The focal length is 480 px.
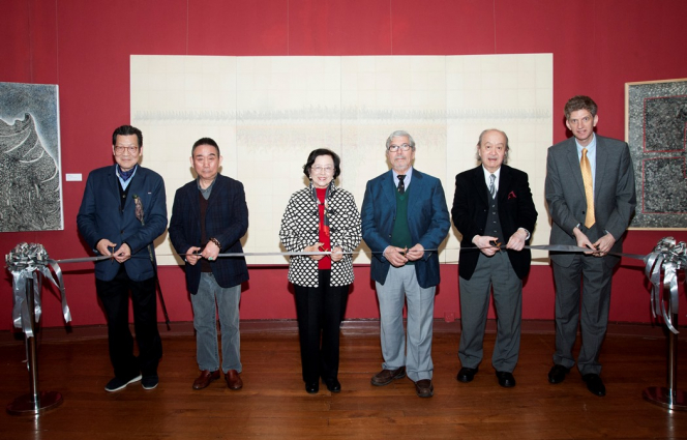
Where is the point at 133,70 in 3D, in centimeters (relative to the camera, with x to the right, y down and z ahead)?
(-207, -148, 479)

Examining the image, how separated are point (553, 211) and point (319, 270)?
70.8 inches

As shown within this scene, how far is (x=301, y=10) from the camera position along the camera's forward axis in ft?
16.0

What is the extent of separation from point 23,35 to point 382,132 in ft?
11.9

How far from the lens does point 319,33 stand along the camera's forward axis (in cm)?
489

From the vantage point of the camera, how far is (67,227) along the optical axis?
192 inches

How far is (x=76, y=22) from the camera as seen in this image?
4.80 metres

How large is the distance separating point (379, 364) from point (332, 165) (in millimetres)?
1746

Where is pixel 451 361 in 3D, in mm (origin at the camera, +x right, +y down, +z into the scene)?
(909, 1192, 4070)

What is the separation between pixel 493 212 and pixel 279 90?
2.52 metres

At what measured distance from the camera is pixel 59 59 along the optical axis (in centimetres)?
480

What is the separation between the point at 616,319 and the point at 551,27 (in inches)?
120

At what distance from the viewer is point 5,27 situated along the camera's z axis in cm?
470

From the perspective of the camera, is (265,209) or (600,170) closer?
(600,170)

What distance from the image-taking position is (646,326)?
191 inches

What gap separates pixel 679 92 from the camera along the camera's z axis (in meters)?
4.63

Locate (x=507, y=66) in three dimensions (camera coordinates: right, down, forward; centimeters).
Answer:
(163, -153, 482)

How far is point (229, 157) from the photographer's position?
16.0 feet

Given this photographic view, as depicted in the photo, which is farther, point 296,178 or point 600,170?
point 296,178

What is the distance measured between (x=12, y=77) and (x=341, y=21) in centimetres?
327

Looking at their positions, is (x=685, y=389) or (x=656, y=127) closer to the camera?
(x=685, y=389)
